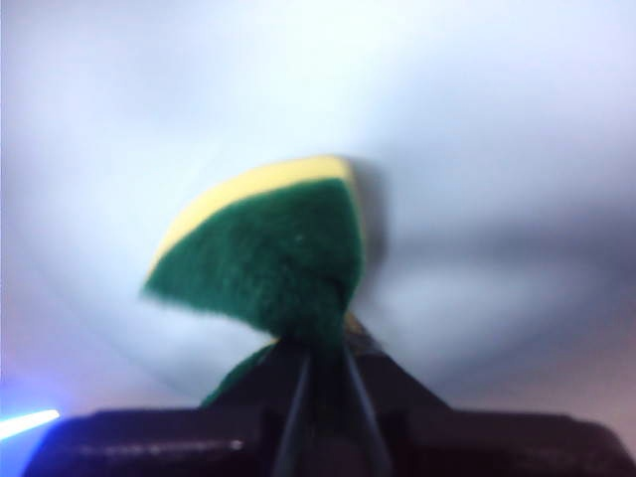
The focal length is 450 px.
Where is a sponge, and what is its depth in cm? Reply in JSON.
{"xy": [263, 252], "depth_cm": 15.4}
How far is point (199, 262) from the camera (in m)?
0.183
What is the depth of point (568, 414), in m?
0.187
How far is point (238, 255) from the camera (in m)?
0.159
